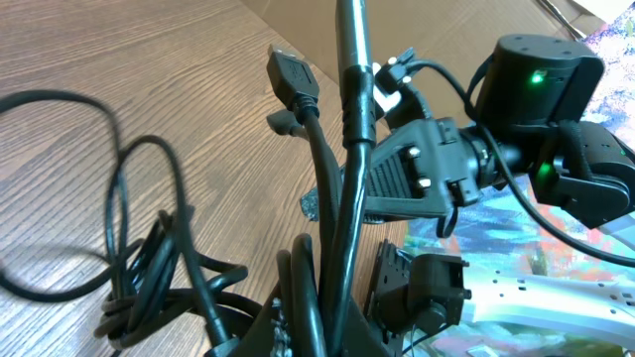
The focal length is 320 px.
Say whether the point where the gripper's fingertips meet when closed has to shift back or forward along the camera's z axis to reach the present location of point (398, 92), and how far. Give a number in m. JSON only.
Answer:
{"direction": "forward", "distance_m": 0.162}

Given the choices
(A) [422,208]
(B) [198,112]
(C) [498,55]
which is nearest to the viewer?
(A) [422,208]

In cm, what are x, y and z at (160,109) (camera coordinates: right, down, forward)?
(-24.9, -10.9, 50.5)

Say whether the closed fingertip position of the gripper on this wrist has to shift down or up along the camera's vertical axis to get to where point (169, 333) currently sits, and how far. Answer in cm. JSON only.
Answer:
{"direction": "down", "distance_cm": 13.6}

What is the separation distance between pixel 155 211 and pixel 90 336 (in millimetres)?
152

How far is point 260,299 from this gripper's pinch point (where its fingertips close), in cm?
36.8

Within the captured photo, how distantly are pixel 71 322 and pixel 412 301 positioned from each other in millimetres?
374

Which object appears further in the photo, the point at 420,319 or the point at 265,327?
the point at 420,319

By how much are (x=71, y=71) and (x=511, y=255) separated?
1.227 metres

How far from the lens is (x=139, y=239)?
0.385m

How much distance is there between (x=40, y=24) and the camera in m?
0.465

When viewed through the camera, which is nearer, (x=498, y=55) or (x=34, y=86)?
(x=498, y=55)

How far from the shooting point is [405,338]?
18.97 inches

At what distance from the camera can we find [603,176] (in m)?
0.245

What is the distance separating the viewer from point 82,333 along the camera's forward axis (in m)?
0.310

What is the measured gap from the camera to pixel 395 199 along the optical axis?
20.6 cm

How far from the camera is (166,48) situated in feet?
1.924

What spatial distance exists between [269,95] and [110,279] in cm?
46.3

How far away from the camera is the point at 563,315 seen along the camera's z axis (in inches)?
14.33

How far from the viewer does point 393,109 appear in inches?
10.38

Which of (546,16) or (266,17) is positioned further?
(266,17)

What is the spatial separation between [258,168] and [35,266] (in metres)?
0.317

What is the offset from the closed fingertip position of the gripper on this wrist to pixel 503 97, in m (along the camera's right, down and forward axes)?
(0.142, -0.096, 0.149)

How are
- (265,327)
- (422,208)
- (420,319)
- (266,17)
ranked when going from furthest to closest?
(266,17), (420,319), (422,208), (265,327)

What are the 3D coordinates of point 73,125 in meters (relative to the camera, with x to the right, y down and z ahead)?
(-0.317, -0.069, 0.414)

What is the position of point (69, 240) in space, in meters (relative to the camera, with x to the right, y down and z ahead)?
(-0.267, 0.066, 0.343)

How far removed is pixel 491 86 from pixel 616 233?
6.82 inches
